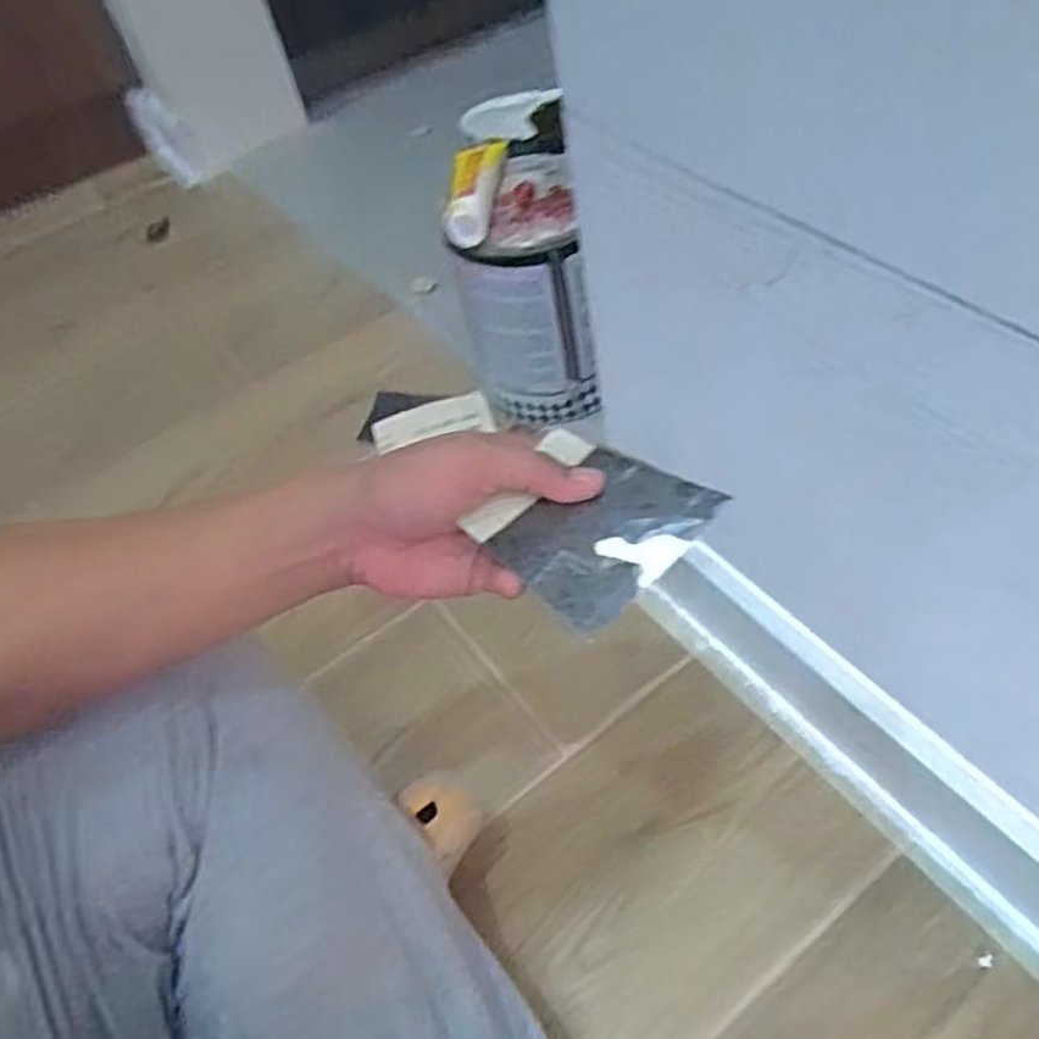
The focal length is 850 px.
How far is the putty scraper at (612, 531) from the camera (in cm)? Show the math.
Edge pixels: (709, 487), (575, 629)
Physical span ≈ 9.3 cm
Span in the image = sqrt((709 - 575)^2 + (629 - 487)^2) = 195 px
Depth = focal length * physical span / span in the image = 850 * 9.3 / 195 = 40.5 cm
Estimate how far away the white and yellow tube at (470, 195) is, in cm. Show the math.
Edge pixels: (486, 141), (465, 250)
Physical span ≈ 10.0 cm
Span in the image = sqrt((486 - 465)^2 + (250 - 141)^2) = 111 px
Depth = focal length * physical span / span in the image = 850 * 10.0 / 111 = 76.6 cm
